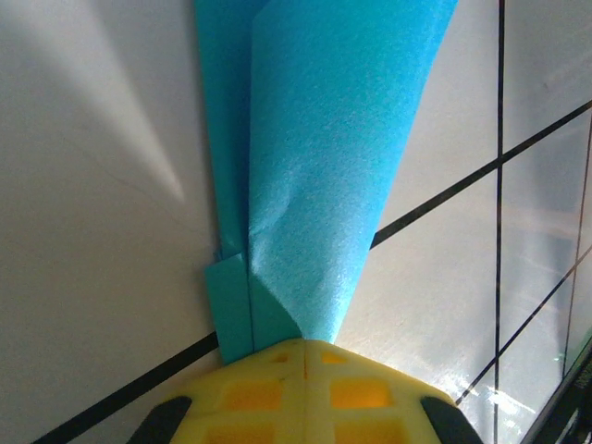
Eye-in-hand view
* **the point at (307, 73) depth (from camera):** 0.069 meters
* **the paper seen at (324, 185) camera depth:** 0.079 meters
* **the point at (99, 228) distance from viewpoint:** 0.061 meters
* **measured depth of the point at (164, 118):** 0.063 meters
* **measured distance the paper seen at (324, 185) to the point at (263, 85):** 0.024 meters
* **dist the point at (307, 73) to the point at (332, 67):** 0.006 meters
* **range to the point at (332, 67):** 0.071 meters
